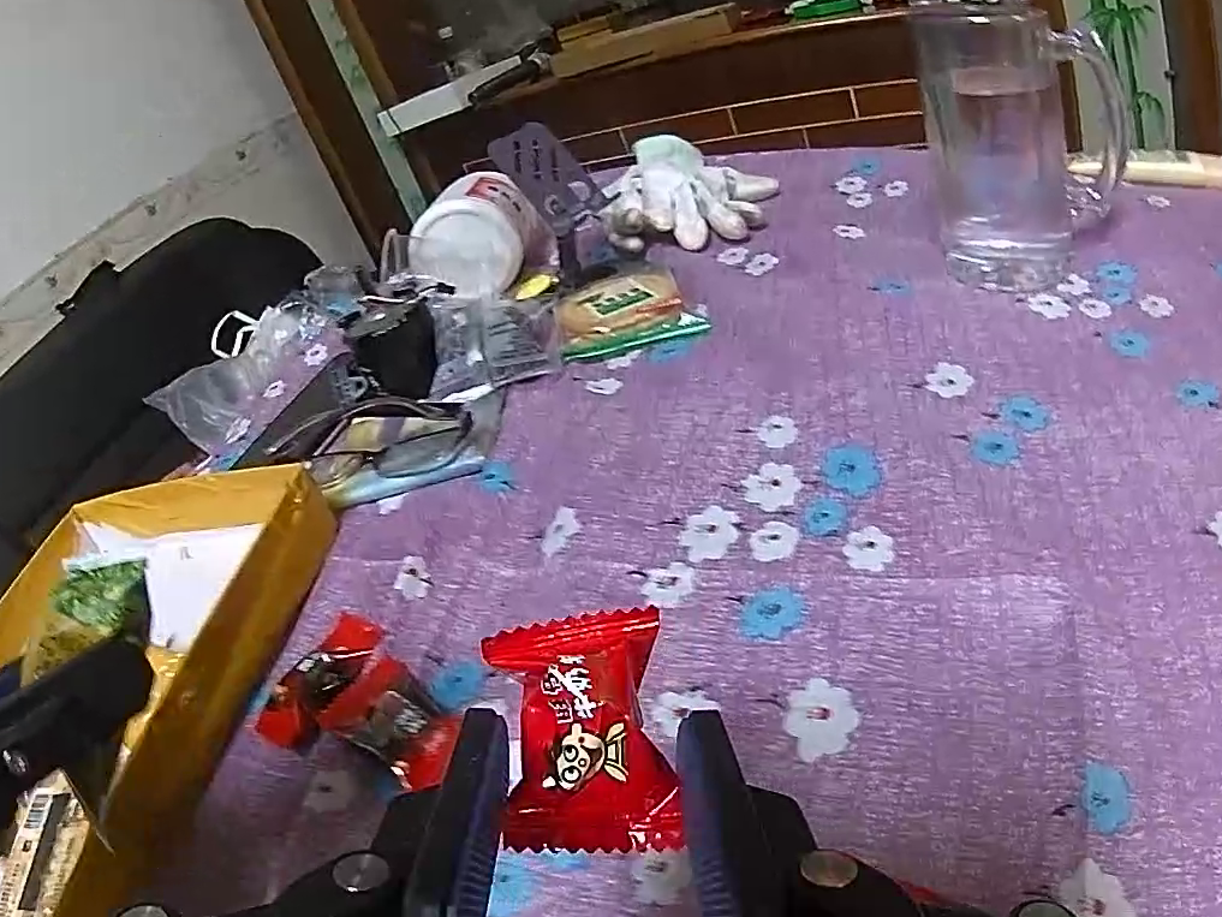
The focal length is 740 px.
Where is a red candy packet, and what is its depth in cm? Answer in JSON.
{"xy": [586, 737], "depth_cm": 11.8}
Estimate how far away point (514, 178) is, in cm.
43.5
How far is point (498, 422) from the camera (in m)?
0.385
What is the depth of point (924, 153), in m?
0.472
